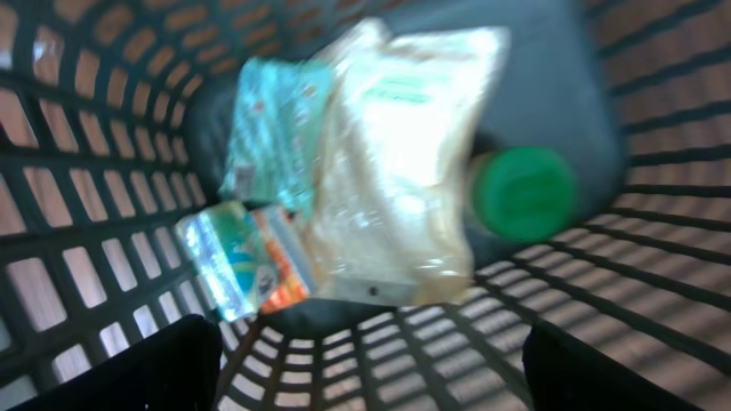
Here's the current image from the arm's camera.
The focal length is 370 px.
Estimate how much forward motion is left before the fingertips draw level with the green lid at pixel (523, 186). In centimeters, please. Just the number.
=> 15.5
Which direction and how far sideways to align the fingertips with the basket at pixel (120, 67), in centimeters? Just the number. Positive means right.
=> -13.2
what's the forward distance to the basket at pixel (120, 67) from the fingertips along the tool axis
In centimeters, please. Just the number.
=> 13.9
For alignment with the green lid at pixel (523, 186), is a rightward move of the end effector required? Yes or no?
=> Yes
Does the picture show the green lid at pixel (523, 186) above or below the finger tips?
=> Above
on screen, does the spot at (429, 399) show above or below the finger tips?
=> Below
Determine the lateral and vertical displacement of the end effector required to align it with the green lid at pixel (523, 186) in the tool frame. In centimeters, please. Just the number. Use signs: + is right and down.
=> 10.4, 2.3
